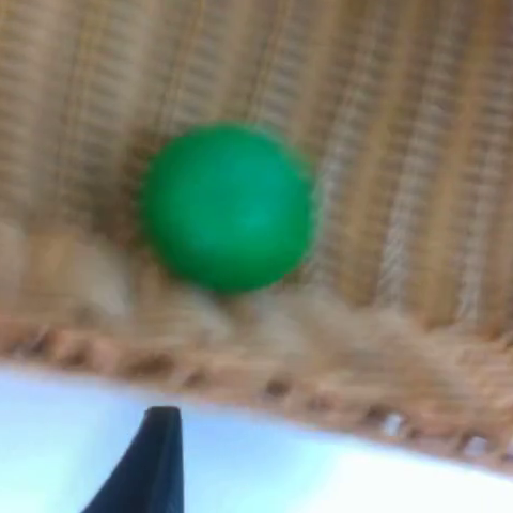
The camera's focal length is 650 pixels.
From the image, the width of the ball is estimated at 4.4 cm.
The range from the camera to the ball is 15.0 cm.
